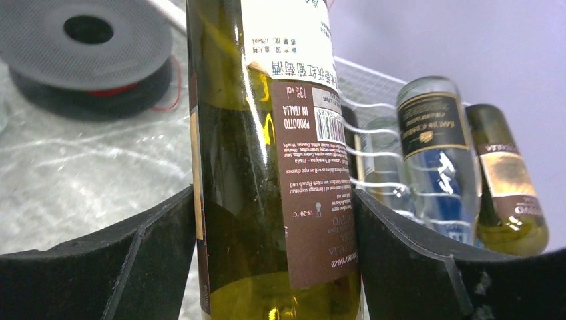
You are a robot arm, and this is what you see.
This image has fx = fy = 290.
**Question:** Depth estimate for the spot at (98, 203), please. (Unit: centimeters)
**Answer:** The camera is 33.8 centimeters from the spot at (98, 203).

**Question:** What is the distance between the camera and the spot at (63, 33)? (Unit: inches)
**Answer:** 13.9 inches, roughly.

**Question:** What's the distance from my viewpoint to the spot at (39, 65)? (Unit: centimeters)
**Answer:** Somewhere near 32.1 centimeters.

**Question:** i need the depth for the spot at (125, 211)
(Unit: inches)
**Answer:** I'd estimate 13.5 inches.

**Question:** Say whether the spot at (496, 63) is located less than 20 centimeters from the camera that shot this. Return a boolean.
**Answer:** false

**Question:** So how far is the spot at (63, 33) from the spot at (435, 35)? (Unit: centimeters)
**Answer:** ~53.3 centimeters

